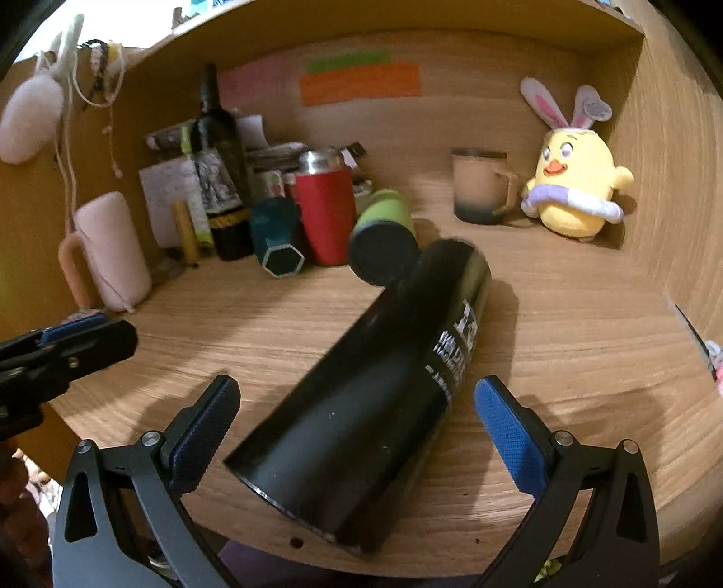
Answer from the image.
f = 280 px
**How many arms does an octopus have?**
An octopus has eight arms.

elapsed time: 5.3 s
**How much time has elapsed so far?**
5.3 seconds have elapsed.

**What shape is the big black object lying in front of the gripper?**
It is a long cylinder.

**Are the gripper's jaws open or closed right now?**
The gripper is open, with a wide gap between its two jaws.

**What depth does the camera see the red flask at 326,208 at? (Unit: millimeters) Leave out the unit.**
278

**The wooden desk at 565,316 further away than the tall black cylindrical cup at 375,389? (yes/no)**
Yes

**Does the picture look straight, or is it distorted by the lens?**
It looks distorted, with straight edges bowed as in a wide-angle view.

